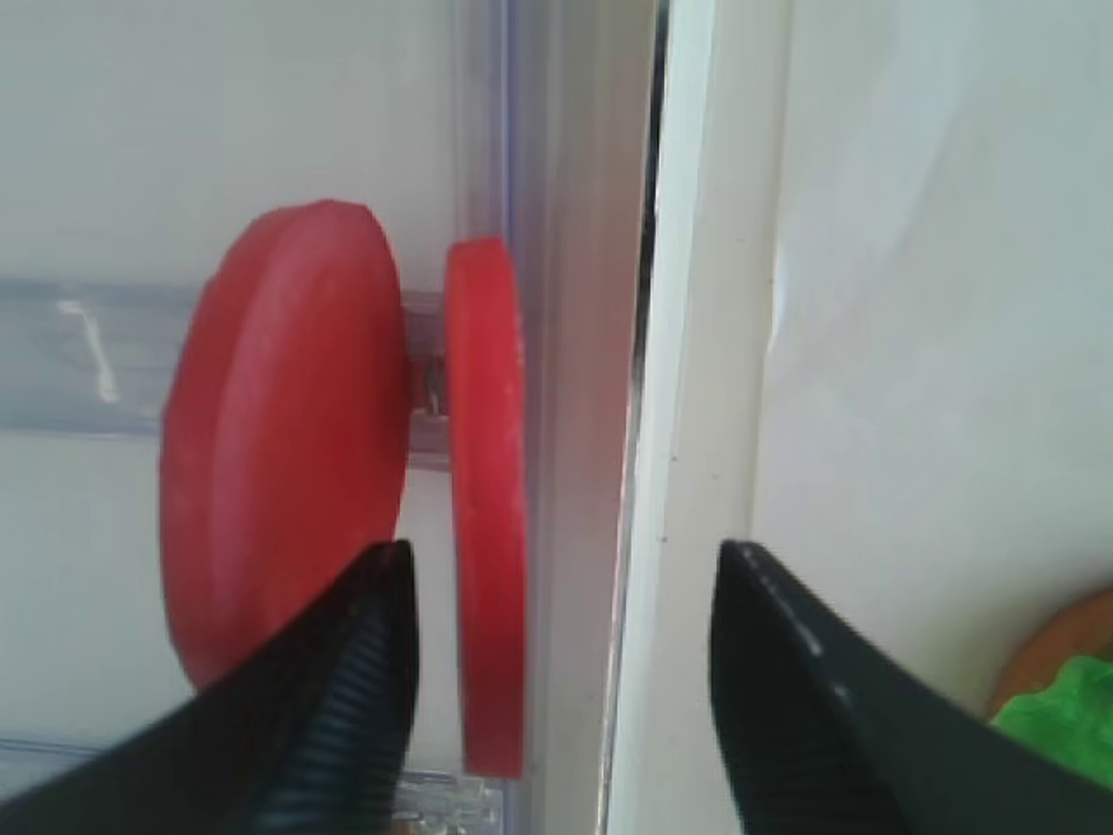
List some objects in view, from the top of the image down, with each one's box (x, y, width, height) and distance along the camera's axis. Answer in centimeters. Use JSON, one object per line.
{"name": "red round object", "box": [160, 202, 250, 485], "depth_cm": 10.8}
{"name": "red round object", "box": [445, 240, 82, 539], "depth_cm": 10.2}
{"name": "brown round object", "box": [988, 588, 125, 129], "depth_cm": 17.7}
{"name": "green plastic object", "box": [991, 656, 122, 132], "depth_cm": 17.1}

